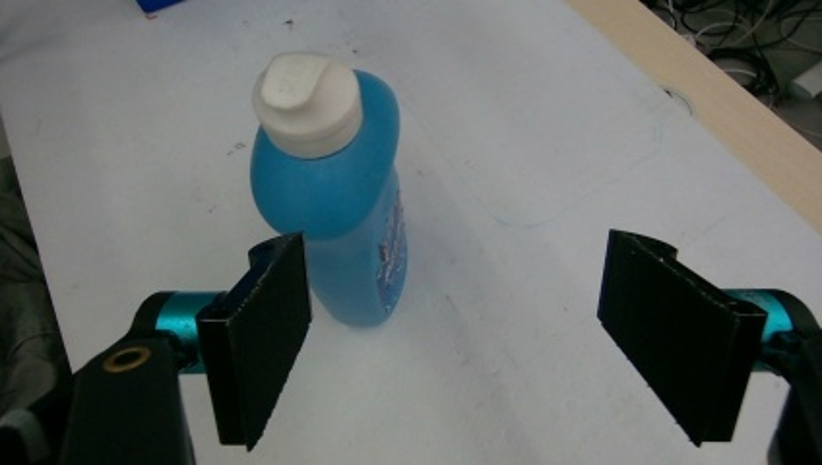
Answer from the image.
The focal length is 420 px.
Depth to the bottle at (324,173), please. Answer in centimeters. Roughly 13.8 cm.
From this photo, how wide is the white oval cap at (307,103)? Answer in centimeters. Something like 3.1 cm.
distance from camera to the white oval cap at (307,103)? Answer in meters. I'd estimate 0.121 m.
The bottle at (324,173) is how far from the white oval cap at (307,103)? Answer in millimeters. Estimated: 24 mm.
